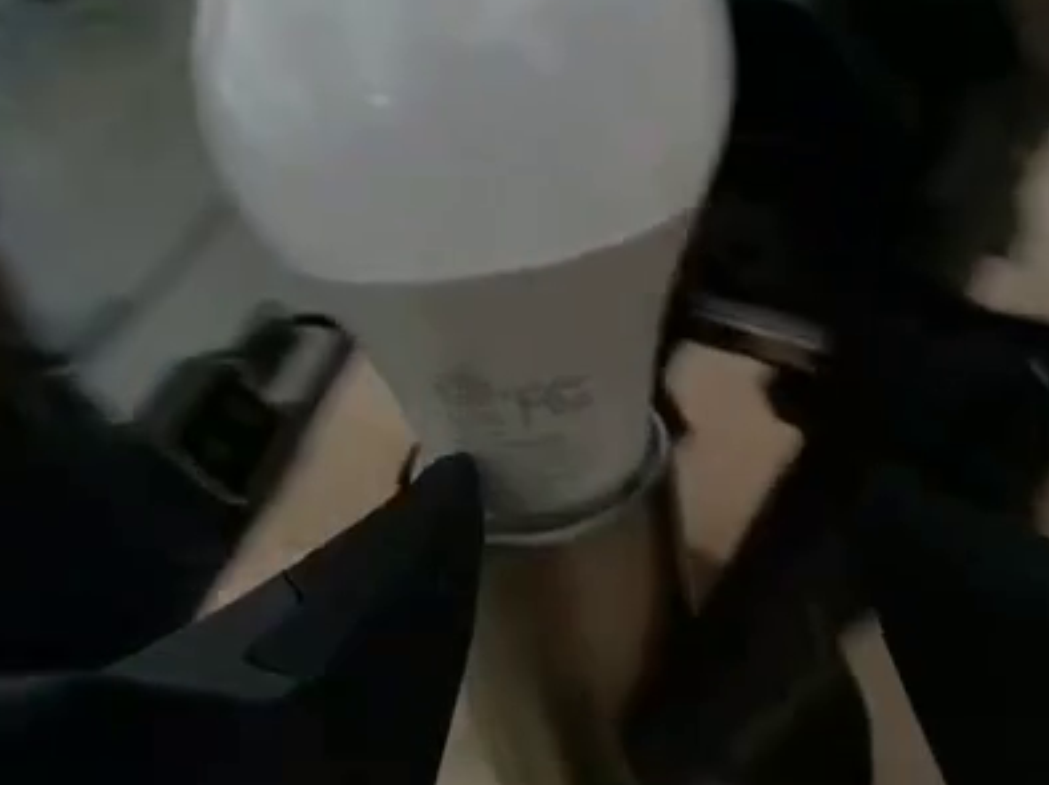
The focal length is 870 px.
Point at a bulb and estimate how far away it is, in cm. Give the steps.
Position in the image: (464, 62)
Endpoints: (232, 190), (704, 190)
Apparent size = 704 - 232 = 472 px
True size ≈ 4.7 cm
Distance from the camera = focal length × true size / apparent size = 870 × 4.7 / 472 = 8.7 cm
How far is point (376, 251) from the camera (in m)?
0.09
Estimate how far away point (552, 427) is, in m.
0.10
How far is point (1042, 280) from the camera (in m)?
0.27
